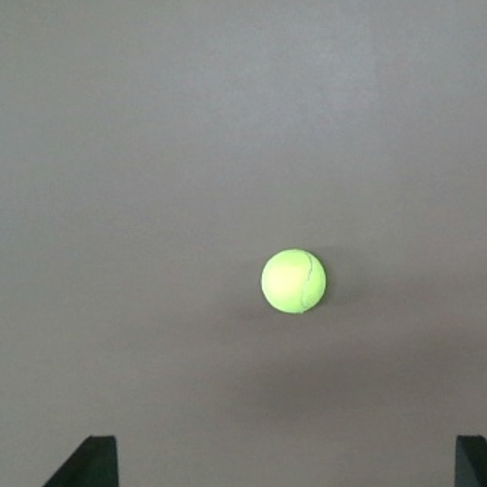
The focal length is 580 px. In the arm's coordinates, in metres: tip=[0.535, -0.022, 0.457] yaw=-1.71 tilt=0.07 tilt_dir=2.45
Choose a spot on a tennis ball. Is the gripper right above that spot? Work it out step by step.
Tennis ball: pixel (295, 277)
Spot straight below the gripper: (331, 221)
Error right in the picture ≈ -0.036 m
Error up in the picture ≈ -0.047 m
Picture right, in the arm's axes = (cos(yaw), sin(yaw)) = (cos(-1.71), sin(-1.71)) = (-0.139, -0.990)
Picture up, in the arm's axes = (-sin(yaw), cos(yaw)) = (0.990, -0.139)
Move = error right * picture right + error up * picture up = -0.036 * (-0.139, -0.990) + (-0.047) * (0.990, -0.139) = (-0.042, 0.042) m
Goal = tip + move = (0.535, -0.022) + (-0.042, 0.042) = (0.493, 0.020) m
Distance to move = sqrt((-0.042)^2 + 0.042^2) = 0.059 m
Lined up (within 0.02 m)? 0.059 >= 0.02, so no
